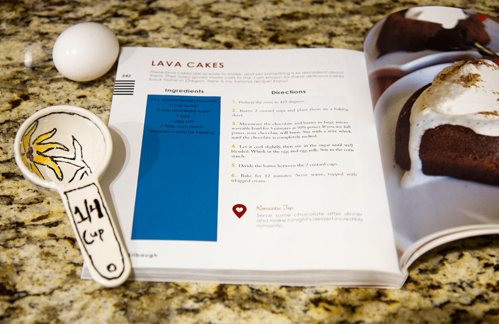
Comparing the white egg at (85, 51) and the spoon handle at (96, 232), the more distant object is the white egg.
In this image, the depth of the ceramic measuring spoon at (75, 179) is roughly 285 mm.
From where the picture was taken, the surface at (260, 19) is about 382 mm away.
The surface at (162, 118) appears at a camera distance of 316 mm.
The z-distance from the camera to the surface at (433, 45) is 323 mm.
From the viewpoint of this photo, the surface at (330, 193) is 287 mm away.
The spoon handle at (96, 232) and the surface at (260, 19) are 241 mm apart.
